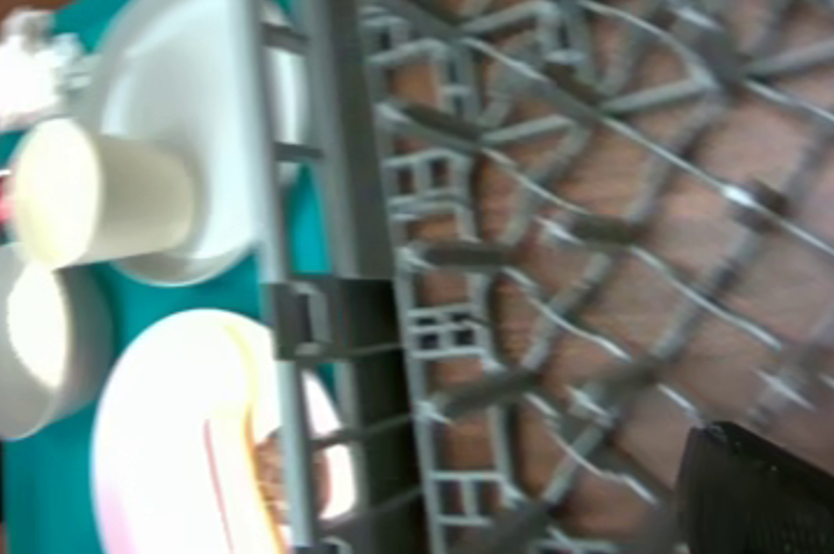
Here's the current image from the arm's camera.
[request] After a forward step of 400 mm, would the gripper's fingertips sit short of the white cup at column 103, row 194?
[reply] No
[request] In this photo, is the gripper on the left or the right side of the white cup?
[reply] Right
